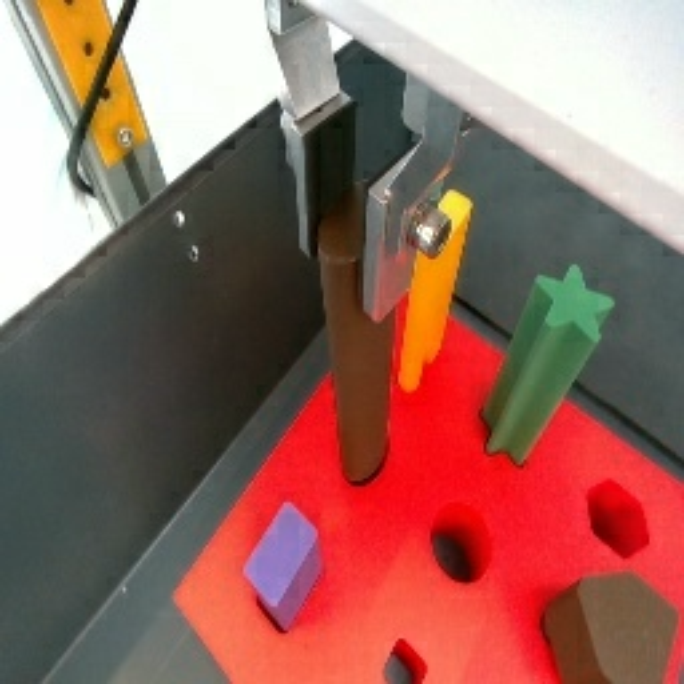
Find the depth of the spot at pixel x=332, y=466. (in m) Digits only.
0.268

Measure the straight-line distance from the spot at pixel x=423, y=570 to the spot at pixel x=129, y=273. (in m) Digits only.
0.212

Need depth of the spot at pixel x=175, y=533 from the camera. (in m) Digits only.
0.299

Which of these is closer to the viewer: the spot at pixel x=300, y=313 or the spot at pixel x=116, y=562?
spot at pixel x=116, y=562

